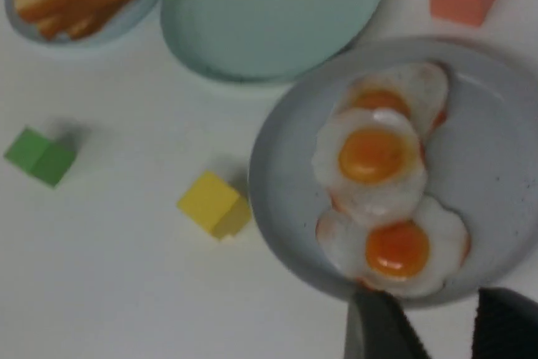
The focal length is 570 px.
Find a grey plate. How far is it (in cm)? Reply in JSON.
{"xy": [495, 149], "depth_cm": 34.7}
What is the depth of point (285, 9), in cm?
45.0
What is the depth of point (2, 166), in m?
0.51
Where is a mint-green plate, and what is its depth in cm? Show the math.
Location: (262, 16)
Edges: (161, 22), (367, 22)
Span in the image = 367 - 161 = 206 px
Actual span: about 16.6 cm
Distance from the camera = focal length * actual span / span in the image = 570 * 16.6 / 206 = 45.9 cm
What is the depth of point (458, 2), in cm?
37.5
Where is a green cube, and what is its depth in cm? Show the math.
Location: (40, 157)
Edges: (14, 141), (66, 171)
Span in the image = sqrt((66 - 14)^2 + (171 - 141)^2) = 60 px
Actual span: about 4.7 cm
Distance from the camera = focal length * actual span / span in the image = 570 * 4.7 / 60 = 44.6 cm
